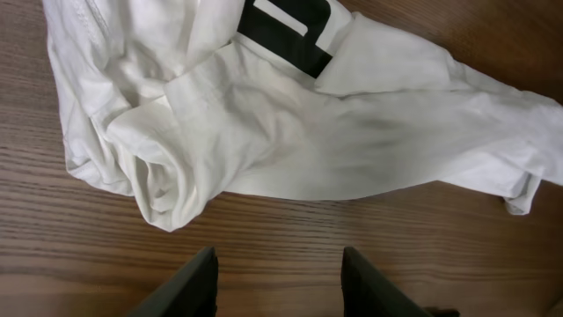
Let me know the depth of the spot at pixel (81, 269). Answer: 0.262 meters.
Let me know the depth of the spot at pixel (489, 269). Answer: 0.511 meters.
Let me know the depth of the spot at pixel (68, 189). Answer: 0.225 meters.
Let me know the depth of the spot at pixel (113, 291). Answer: 0.285 meters.
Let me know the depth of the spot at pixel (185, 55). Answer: 0.179 meters.
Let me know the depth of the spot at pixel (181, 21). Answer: 0.168 meters.
